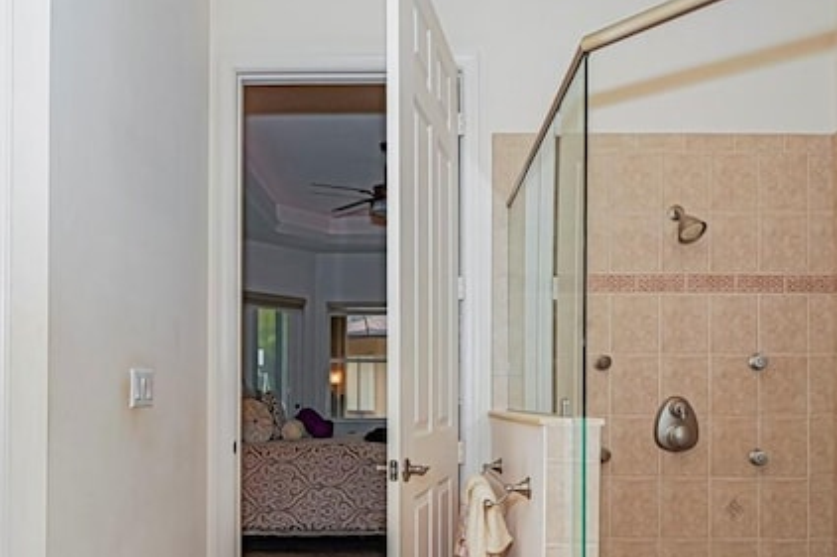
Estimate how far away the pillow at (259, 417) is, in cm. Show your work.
Edge pixels: (252, 397), (252, 443)
True size: about 37.7 cm
Size in pixels = 443 - 397 = 46 px
Focal length: about 730 px
Distance = focal length * true size / size in pixels = 730 * 37.7 / 46 = 598.3 cm
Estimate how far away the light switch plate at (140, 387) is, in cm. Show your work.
Edge pixels: (140, 367), (139, 408)
True size: about 11.7 cm
Size in pixels = sqrt((140 - 139)^2 + (408 - 367)^2) = 41 px
Distance = focal length * true size / size in pixels = 730 * 11.7 / 41 = 208.3 cm
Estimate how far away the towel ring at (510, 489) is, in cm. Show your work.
Edge pixels: (495, 458), (517, 502)
True size: about 13.5 cm
Size in pixels = sqrt((517 - 495)^2 + (502 - 458)^2) = 49 px
Distance = focal length * true size / size in pixels = 730 * 13.5 / 49 = 201.1 cm
